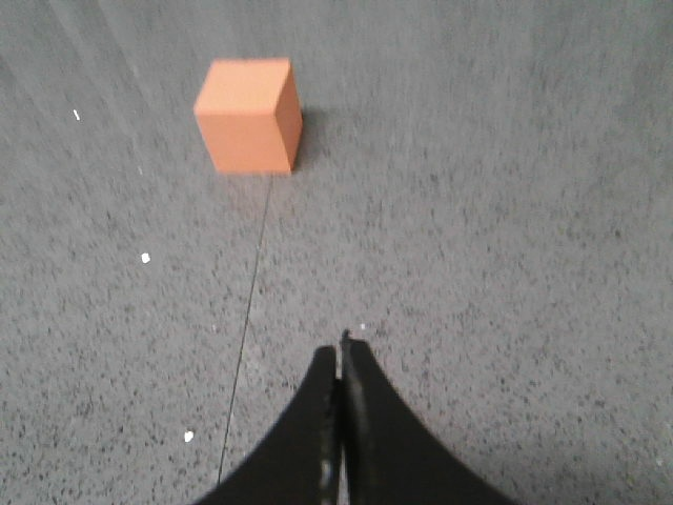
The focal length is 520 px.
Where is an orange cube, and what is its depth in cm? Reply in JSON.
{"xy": [246, 107], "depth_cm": 35.5}
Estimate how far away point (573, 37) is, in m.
0.466
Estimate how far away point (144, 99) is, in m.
0.471
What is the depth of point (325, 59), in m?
0.482
